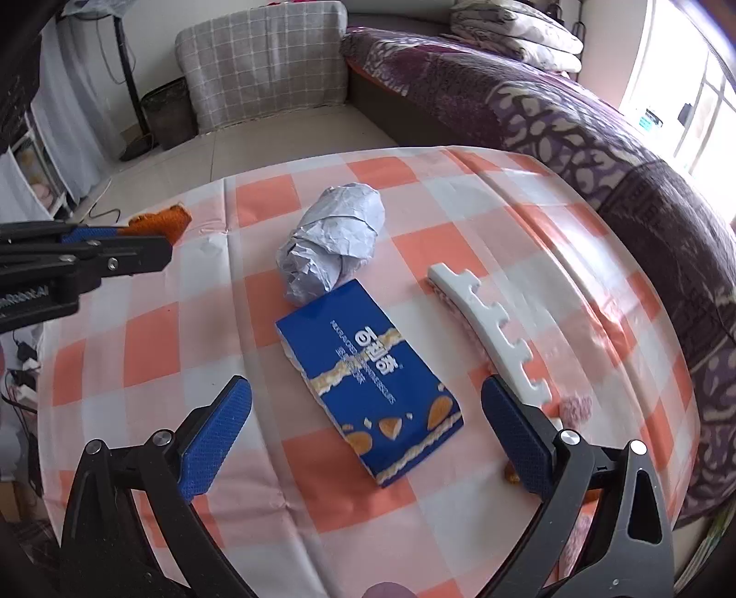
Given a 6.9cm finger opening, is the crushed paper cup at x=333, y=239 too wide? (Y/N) N
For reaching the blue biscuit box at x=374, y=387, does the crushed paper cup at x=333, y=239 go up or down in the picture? down
